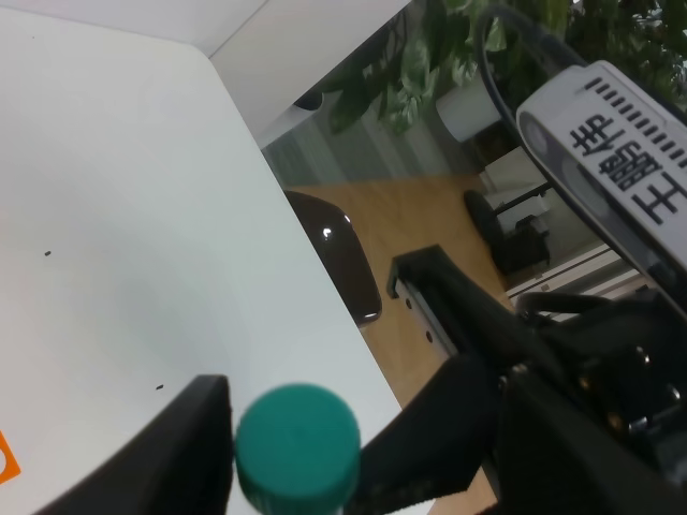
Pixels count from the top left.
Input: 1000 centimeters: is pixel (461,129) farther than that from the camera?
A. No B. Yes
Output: A. No
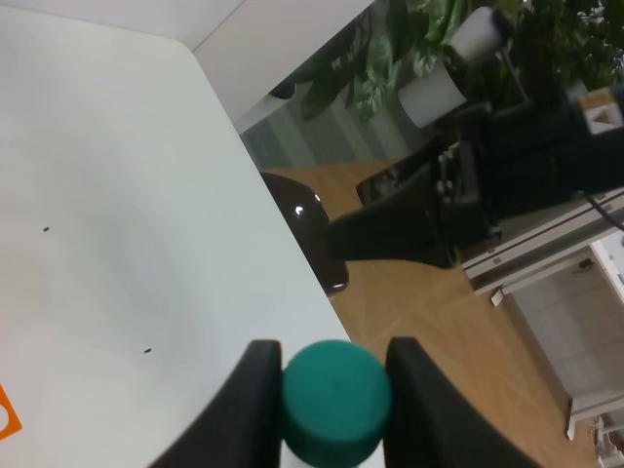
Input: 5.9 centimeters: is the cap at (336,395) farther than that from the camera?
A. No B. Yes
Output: B. Yes
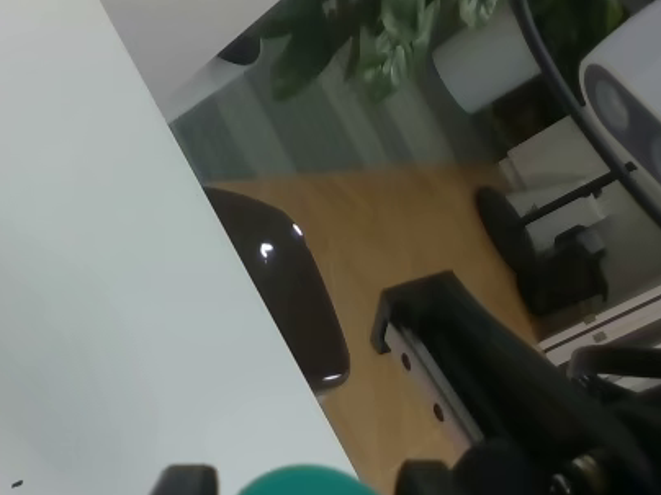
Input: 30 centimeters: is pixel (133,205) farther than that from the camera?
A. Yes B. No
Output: A. Yes
